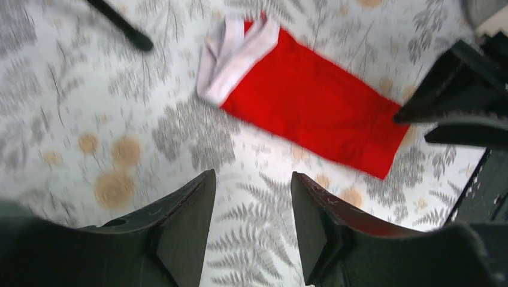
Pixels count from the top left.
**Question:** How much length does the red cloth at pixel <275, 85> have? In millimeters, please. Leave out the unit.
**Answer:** 240

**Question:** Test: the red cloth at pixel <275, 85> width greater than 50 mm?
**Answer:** Yes

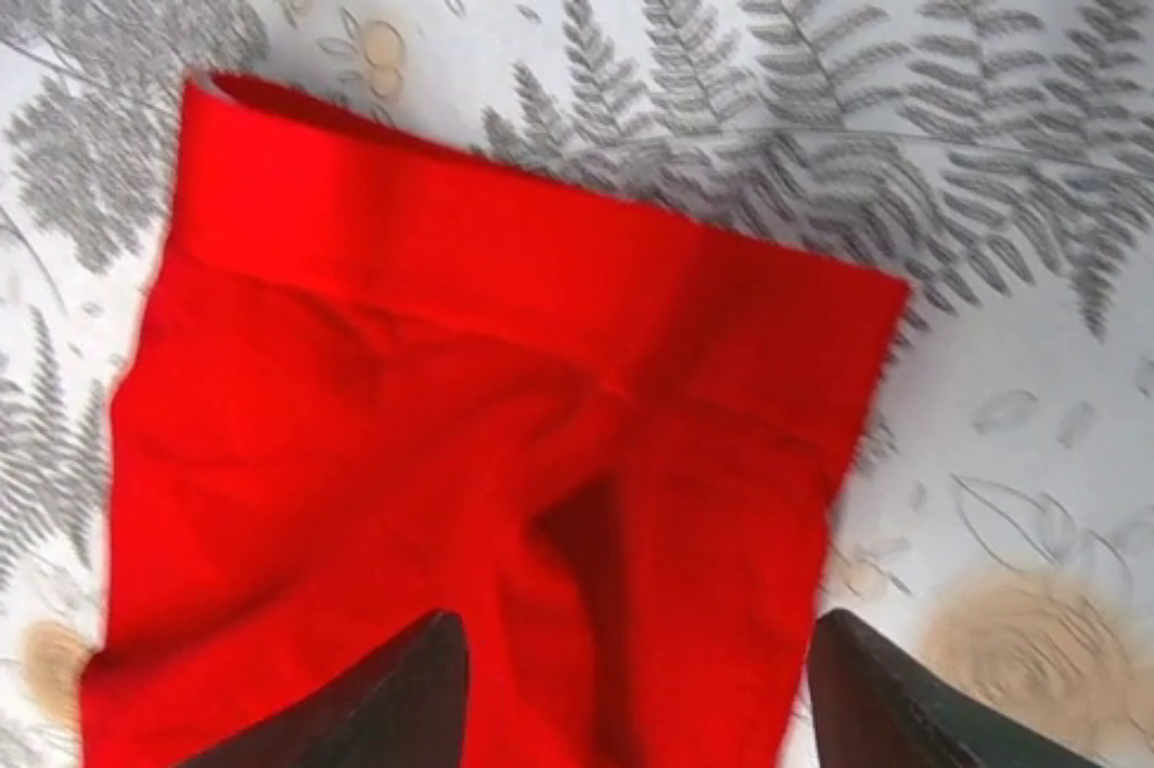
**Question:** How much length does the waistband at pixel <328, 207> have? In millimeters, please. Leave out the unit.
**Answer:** 157

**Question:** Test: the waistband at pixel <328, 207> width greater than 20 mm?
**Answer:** Yes

